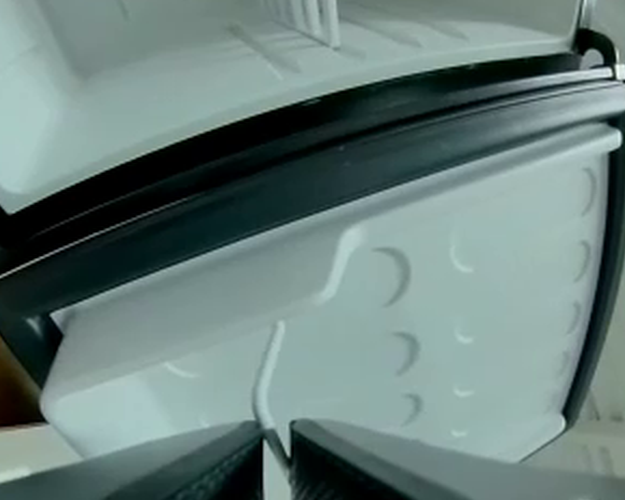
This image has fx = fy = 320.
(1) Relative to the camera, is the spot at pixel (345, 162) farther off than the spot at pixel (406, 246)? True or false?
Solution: false
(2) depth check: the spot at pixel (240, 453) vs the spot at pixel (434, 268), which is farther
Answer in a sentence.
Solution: The spot at pixel (434, 268) lies farther out.
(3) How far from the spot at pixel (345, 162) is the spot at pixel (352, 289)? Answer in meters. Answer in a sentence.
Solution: That's roughly 0.071 metres.
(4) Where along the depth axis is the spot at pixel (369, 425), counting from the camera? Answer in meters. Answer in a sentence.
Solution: That's 0.219 metres.
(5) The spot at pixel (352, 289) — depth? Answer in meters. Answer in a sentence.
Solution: It's 0.180 metres away.
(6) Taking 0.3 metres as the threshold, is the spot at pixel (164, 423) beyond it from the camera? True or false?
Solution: false
